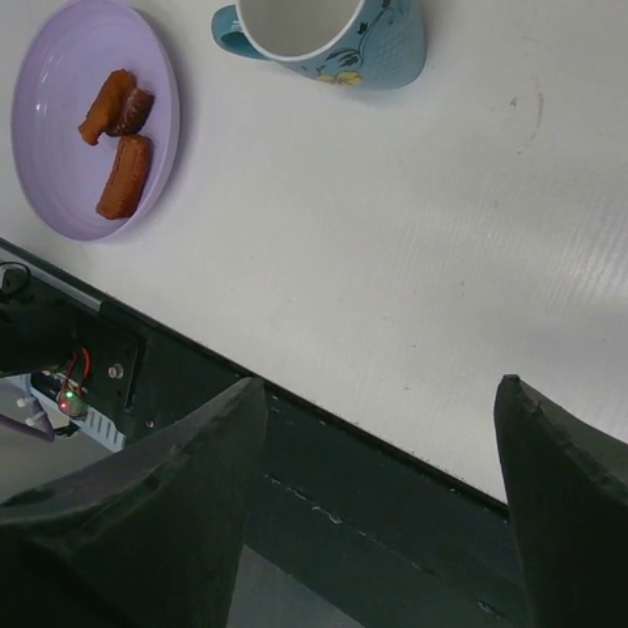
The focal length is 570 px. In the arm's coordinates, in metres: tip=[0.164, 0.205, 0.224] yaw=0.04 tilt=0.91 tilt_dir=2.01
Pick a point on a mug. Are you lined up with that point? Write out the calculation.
Mug: at (348, 42)
Spot straight below the gripper: (543, 328)
Gap right in the picture ~ -0.074 m
Gap up in the picture ~ 0.143 m
Picture right, in the arm's axes = (cos(yaw), sin(yaw)) = (cos(0.04), sin(0.04)) = (0.999, 0.040)
Picture up, in the arm's axes = (-sin(yaw), cos(yaw)) = (-0.040, 0.999)
Move = gap right * picture right + gap up * picture up = -0.074 * (0.999, 0.040) + 0.143 * (-0.040, 0.999) = (-0.080, 0.140) m
Goal = tip + move = (0.164, 0.205) + (-0.080, 0.140) = (0.084, 0.345) m
Length of the move = sqrt((-0.080)**2 + 0.140**2) = 0.161 m
Lined up (within 0.02 m)? 0.161 >= 0.02, so no
